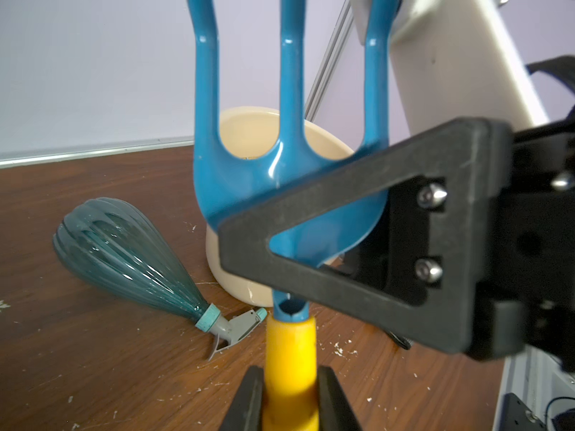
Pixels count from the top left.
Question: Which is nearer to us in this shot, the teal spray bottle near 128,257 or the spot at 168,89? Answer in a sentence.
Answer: Comparing how far the teal spray bottle near 128,257 and the spot at 168,89 are from the camera, the nearer is the teal spray bottle near 128,257.

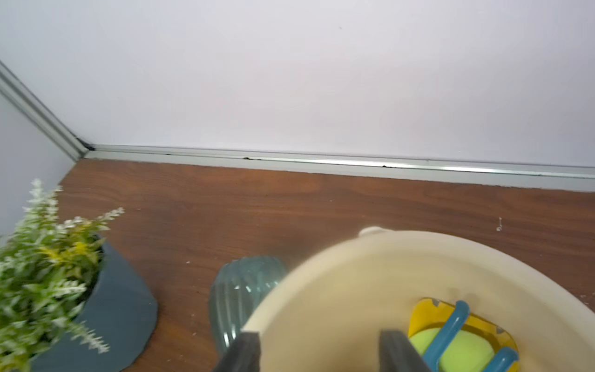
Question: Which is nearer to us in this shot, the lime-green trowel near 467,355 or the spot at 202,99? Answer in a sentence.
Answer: Comparing how far the lime-green trowel near 467,355 and the spot at 202,99 are from the camera, the nearer is the lime-green trowel near 467,355.

